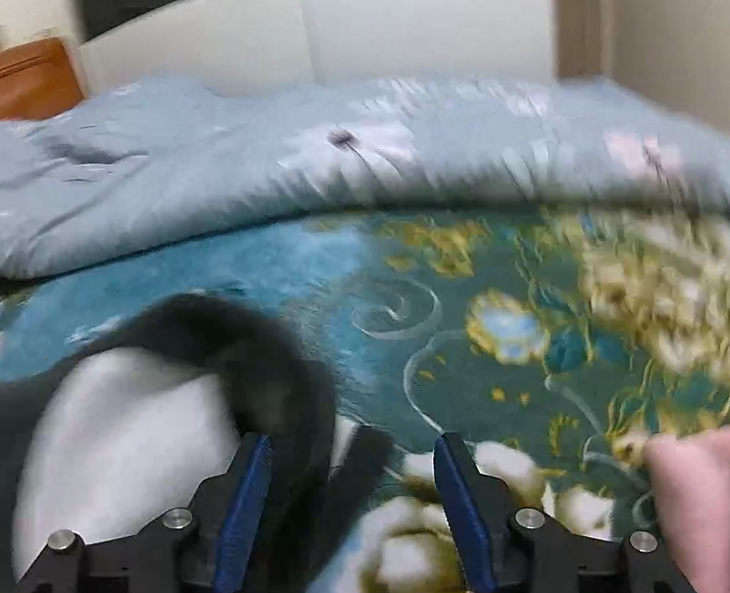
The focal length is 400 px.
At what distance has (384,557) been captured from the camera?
189mm

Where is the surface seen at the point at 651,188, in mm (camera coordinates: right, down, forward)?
(401, -163, 447)

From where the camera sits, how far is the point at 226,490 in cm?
8.2

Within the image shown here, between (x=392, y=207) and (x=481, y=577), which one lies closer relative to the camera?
(x=481, y=577)

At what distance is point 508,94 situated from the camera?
0.888m

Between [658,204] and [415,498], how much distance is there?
21.04 inches

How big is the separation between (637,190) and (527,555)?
561mm

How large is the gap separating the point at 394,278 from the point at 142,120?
3.225 feet

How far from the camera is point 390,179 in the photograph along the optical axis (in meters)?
0.493

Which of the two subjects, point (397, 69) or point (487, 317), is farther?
point (397, 69)

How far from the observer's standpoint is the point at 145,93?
1069mm

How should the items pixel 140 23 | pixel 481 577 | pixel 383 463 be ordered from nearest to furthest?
pixel 481 577, pixel 383 463, pixel 140 23

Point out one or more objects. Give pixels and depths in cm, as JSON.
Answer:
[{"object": "pale quilt", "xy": [286, 164], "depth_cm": 52.7}]

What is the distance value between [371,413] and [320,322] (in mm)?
114

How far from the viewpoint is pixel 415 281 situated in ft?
1.291

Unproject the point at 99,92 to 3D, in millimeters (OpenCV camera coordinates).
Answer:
(-1235, -1018, 1433)

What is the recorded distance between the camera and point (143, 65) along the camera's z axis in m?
1.394

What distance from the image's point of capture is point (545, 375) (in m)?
0.279
